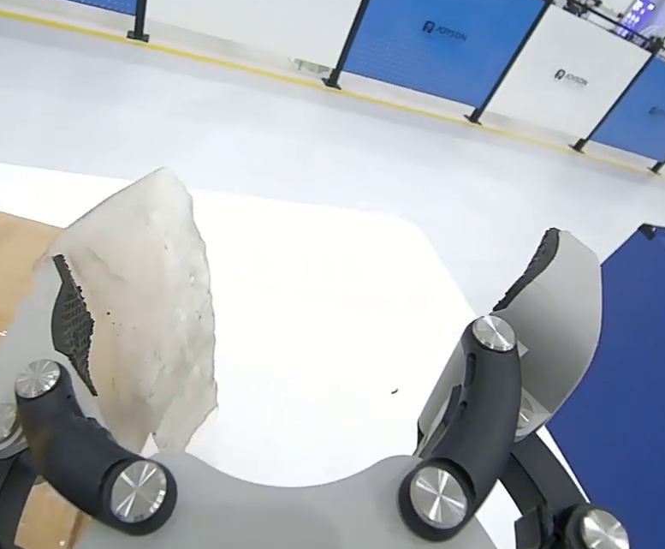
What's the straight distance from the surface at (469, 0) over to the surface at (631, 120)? About 1.99 metres.
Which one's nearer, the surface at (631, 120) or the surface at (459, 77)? Closer: the surface at (459, 77)
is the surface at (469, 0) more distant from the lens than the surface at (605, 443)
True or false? True.
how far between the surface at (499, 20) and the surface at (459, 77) Approximately 0.48 metres.
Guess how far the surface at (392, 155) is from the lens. The depth is 2.51 metres.
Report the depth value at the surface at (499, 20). The surface at (499, 20) sits about 2.86 metres away.
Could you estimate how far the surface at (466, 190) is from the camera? About 2.51 metres from the camera.
